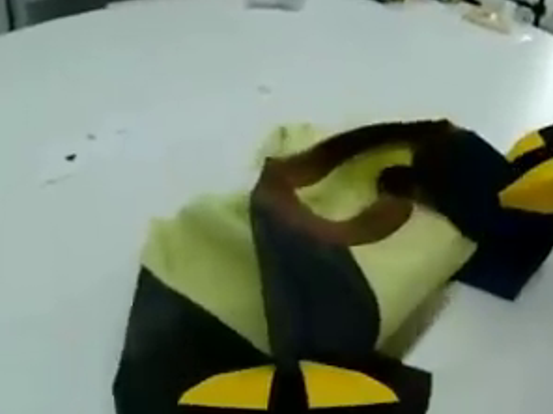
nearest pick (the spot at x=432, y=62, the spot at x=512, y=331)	The spot at x=512, y=331.
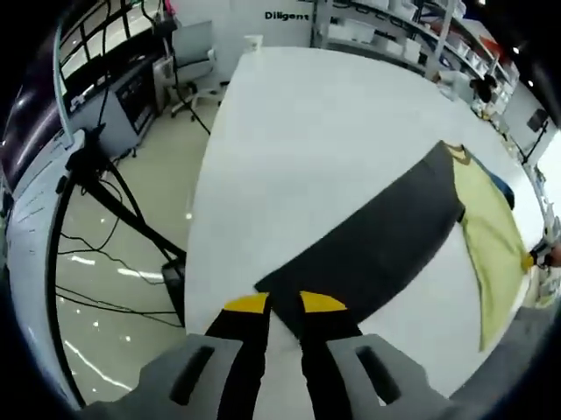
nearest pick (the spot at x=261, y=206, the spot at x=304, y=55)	The spot at x=261, y=206.
